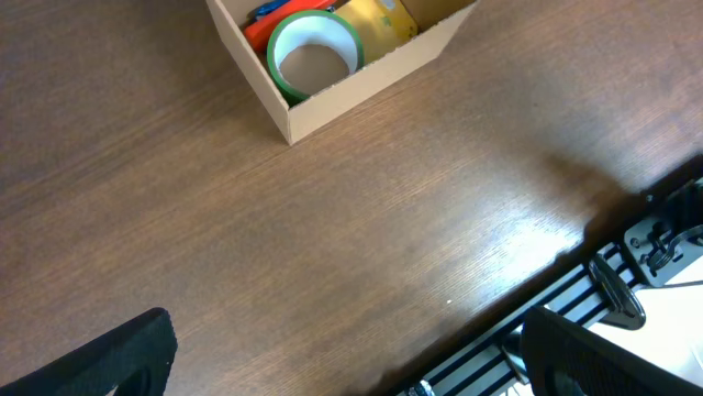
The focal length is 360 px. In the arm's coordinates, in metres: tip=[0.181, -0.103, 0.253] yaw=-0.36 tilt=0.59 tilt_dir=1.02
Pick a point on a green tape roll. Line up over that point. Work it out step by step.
Green tape roll: at (313, 28)
Spot straight below the gripper: (317, 264)
Gap right in the picture ≈ -0.010 m
Gap up in the picture ≈ 0.227 m
Picture right, in the arm's axes = (cos(yaw), sin(yaw)) = (cos(-0.36), sin(-0.36)) = (0.936, -0.352)
Picture up, in the arm's axes = (-sin(yaw), cos(yaw)) = (0.352, 0.936)
Move = gap right · picture right + gap up · picture up = -0.010 · (0.936, -0.352) + 0.227 · (0.352, 0.936) = (0.071, 0.216) m
New position = tip + move = (0.181, -0.103) + (0.071, 0.216) = (0.252, 0.113) m
Length of the move = √(0.071² + 0.216²) = 0.227 m
Already lined up (within 0.02 m)? 0.227 ≥ 0.02, so no
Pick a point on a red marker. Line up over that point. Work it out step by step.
Red marker: at (257, 33)
Spot straight below the gripper: (317, 264)
Gap right in the picture ≈ -0.063 m
Gap up in the picture ≈ 0.220 m
Picture right, in the arm's axes = (cos(yaw), sin(yaw)) = (cos(-0.36), sin(-0.36)) = (0.936, -0.352)
Picture up, in the arm's axes = (-sin(yaw), cos(yaw)) = (0.352, 0.936)
Move = gap right · picture right + gap up · picture up = -0.063 · (0.936, -0.352) + 0.220 · (0.352, 0.936) = (0.018, 0.228) m
New position = tip + move = (0.181, -0.103) + (0.018, 0.228) = (0.199, 0.125) m
Length of the move = √(0.018² + 0.228²) = 0.229 m
Already lined up (within 0.02 m)? 0.229 ≥ 0.02, so no
